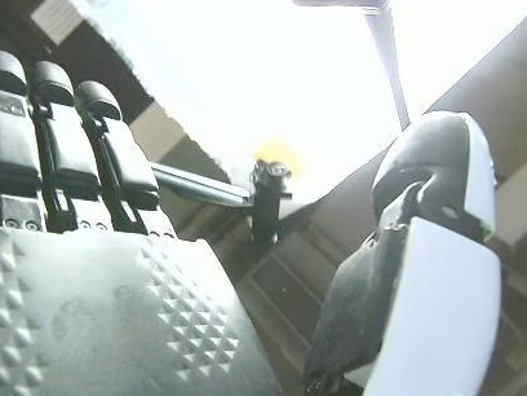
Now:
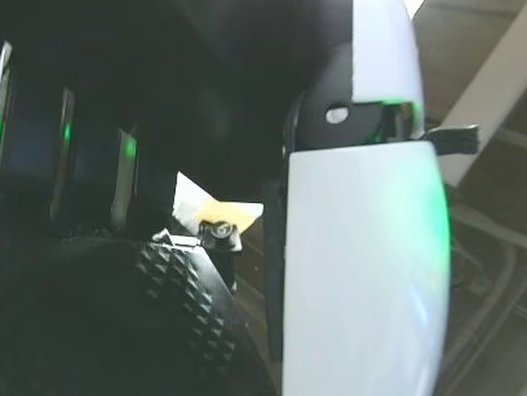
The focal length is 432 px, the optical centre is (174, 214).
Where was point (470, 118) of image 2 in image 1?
out of view
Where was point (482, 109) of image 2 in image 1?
out of view
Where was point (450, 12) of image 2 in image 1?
out of view
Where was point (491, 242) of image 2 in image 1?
out of view
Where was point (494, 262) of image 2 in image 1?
out of view
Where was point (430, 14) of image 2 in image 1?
[514, 73]
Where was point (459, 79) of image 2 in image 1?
out of view
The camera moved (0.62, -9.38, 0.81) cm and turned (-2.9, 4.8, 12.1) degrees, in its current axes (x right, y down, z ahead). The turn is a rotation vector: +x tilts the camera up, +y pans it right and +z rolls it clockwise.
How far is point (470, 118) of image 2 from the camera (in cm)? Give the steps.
In image 1: out of view, so can't triangulate
Estimated depth ≈ 158.4 cm
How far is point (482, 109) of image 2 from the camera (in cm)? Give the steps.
In image 1: out of view, so can't triangulate
Estimated depth ≈ 157.7 cm
